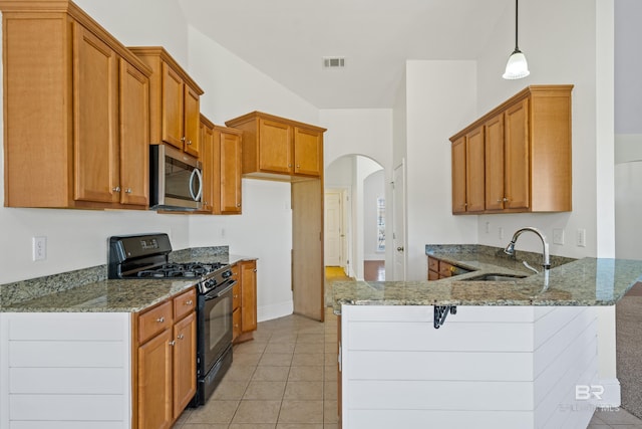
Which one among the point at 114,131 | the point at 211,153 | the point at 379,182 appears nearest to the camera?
the point at 114,131

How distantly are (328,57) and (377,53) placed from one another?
23.3 inches

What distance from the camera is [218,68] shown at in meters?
4.15

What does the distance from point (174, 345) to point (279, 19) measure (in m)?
3.25

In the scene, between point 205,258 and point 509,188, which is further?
point 205,258

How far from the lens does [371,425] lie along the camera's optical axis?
1356 millimetres

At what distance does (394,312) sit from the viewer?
1354mm

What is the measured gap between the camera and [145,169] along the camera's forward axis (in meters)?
2.20

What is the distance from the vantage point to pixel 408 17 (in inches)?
140

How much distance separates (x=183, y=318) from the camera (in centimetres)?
217

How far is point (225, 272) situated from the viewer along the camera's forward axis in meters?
2.90

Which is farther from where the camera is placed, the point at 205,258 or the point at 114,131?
the point at 205,258

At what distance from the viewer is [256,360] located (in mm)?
3256

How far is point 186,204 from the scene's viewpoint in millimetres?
2703

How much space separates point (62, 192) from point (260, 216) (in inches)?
114

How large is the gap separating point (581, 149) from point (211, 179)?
3.18 m

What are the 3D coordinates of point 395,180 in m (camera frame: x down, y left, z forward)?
(-0.50, -1.09, 5.11)

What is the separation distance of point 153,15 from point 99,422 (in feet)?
10.0

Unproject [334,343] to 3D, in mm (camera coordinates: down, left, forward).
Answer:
(1354, -143, 3686)

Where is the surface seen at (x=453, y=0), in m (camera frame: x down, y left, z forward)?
(-2.04, -1.27, 3.34)

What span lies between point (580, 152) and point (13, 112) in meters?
3.35

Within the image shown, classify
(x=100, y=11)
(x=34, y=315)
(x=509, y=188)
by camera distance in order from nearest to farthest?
1. (x=34, y=315)
2. (x=100, y=11)
3. (x=509, y=188)
